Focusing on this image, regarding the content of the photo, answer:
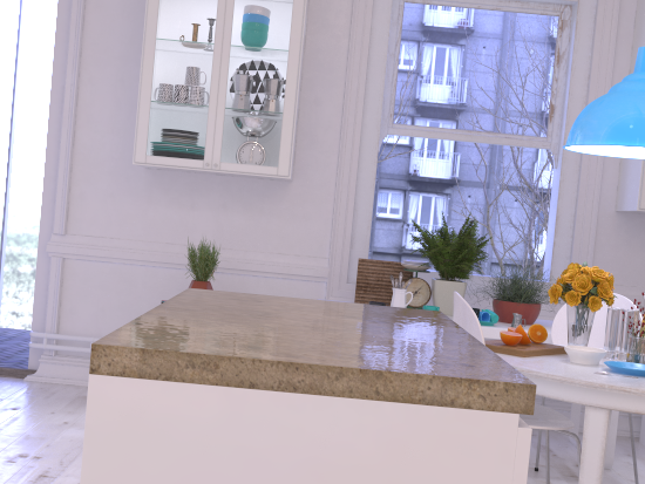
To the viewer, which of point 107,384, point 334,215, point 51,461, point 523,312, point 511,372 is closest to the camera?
point 107,384

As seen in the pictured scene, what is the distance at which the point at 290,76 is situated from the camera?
17.6ft

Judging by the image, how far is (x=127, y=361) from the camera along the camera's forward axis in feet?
4.97

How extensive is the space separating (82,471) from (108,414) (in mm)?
94

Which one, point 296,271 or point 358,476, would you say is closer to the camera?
point 358,476

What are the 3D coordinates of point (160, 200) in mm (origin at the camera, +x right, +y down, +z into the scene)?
(-903, -227, 5769)

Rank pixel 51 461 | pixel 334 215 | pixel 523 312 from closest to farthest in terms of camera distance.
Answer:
1. pixel 51 461
2. pixel 523 312
3. pixel 334 215

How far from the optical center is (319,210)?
5.78 metres

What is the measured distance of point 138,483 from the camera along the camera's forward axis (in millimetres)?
1520

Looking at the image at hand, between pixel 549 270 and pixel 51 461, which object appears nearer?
pixel 51 461

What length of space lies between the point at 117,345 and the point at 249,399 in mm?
209

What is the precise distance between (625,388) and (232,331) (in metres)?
1.72

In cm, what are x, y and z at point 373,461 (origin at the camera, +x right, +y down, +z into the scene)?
(7, 32, 152)

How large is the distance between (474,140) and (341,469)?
4554 millimetres

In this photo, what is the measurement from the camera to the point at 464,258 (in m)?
5.22

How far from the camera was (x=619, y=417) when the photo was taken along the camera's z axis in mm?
5806

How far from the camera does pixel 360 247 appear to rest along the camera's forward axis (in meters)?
5.82

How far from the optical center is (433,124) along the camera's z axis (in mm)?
5918

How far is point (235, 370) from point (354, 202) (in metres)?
4.33

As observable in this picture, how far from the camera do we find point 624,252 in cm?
579

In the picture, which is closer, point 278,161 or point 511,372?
point 511,372

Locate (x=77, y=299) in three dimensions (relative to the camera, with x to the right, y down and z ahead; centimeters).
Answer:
(-137, 32, 578)

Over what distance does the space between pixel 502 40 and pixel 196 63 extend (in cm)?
177
